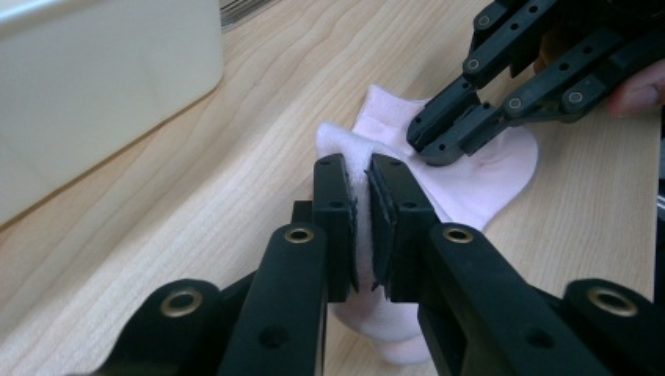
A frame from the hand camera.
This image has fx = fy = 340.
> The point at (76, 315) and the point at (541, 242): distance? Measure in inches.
Around 8.1 in
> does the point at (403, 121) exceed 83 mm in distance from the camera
Yes
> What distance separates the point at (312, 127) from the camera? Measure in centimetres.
Around 19.2 cm
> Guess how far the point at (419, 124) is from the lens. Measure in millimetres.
Around 172 mm
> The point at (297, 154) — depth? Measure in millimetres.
Around 180 mm
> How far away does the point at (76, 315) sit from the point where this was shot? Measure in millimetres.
Around 125 mm
